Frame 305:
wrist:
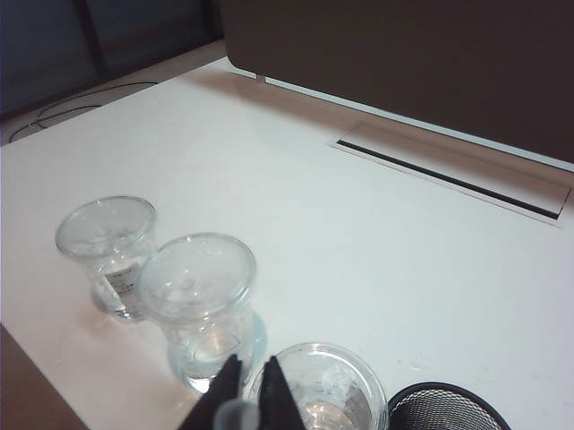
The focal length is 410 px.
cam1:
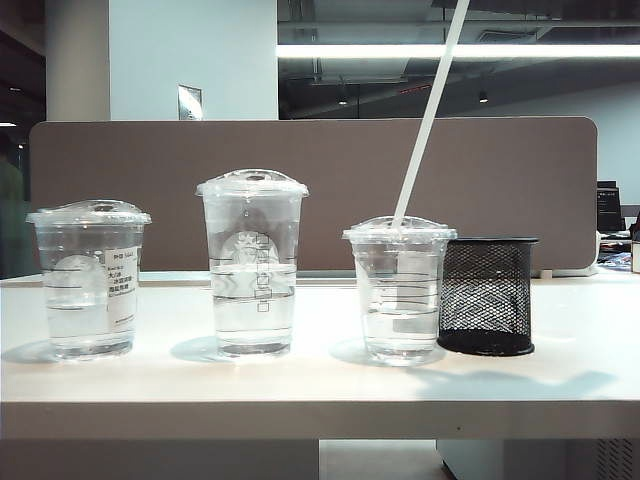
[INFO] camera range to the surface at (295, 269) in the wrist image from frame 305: 21 in.
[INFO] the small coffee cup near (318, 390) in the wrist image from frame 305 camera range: 11 in.
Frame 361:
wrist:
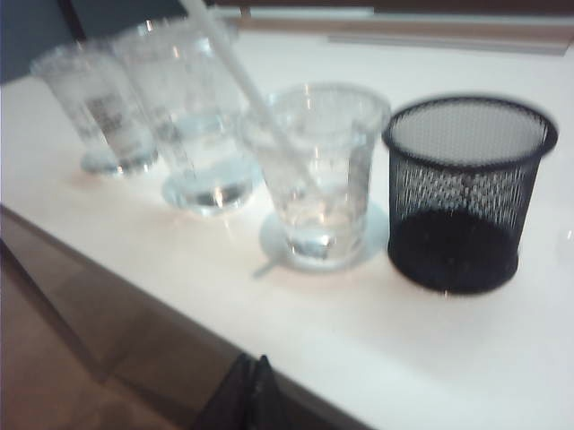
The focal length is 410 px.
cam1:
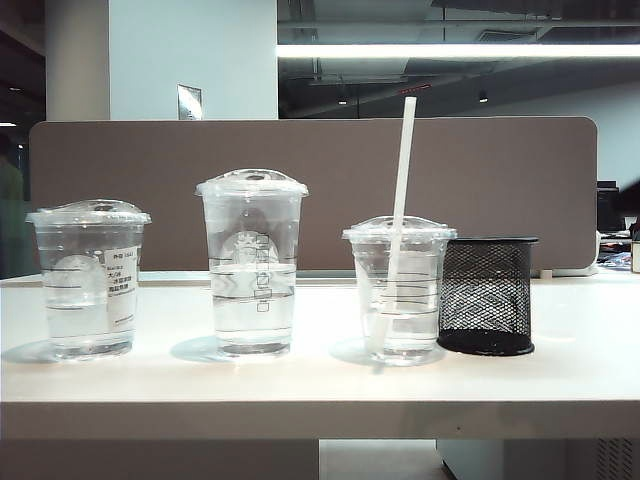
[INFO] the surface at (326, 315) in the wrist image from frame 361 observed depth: 10 in.
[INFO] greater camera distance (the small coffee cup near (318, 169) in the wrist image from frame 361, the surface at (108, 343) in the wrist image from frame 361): The surface at (108, 343) in the wrist image from frame 361.
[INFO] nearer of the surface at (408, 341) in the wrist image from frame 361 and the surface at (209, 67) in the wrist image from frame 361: The surface at (408, 341) in the wrist image from frame 361.
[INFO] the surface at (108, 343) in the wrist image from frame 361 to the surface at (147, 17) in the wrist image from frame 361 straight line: 84 in.
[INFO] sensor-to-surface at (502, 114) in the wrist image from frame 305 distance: 27 in.
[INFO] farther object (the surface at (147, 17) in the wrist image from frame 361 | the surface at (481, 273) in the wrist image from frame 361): The surface at (147, 17) in the wrist image from frame 361.
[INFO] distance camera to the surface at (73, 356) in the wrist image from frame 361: 47 in.
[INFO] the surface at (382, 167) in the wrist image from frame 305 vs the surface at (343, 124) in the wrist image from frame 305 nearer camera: The surface at (382, 167) in the wrist image from frame 305.
